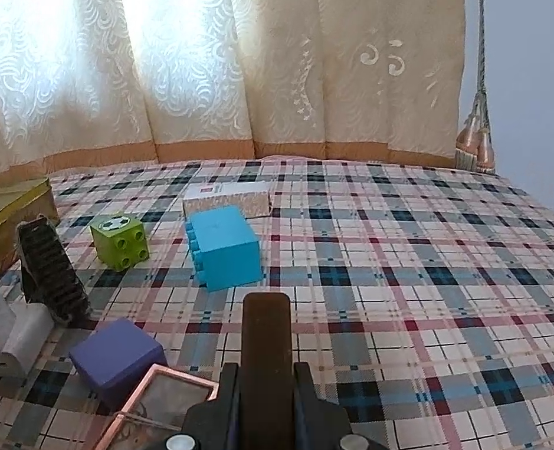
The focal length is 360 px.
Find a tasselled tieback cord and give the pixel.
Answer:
(481,52)

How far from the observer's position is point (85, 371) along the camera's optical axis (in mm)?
147

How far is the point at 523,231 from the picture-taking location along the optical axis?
0.33 meters

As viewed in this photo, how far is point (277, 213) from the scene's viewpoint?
353 millimetres

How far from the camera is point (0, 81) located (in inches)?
16.98

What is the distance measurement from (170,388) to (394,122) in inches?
18.86

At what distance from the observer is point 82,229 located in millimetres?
337

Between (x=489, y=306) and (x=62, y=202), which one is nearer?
(x=489, y=306)

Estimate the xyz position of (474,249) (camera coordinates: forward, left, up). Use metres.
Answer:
(0.293, -0.178, -0.016)

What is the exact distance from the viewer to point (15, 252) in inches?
11.13

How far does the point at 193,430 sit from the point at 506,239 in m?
0.35

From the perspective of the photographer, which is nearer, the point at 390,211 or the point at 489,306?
the point at 489,306

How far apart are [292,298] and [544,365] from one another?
172 millimetres

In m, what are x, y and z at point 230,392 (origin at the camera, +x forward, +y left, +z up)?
(0.090, 0.012, -0.045)

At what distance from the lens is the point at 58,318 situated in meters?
0.20

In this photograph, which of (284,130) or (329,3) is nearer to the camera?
(329,3)

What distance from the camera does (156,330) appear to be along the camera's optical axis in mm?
202

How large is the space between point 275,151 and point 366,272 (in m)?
0.31
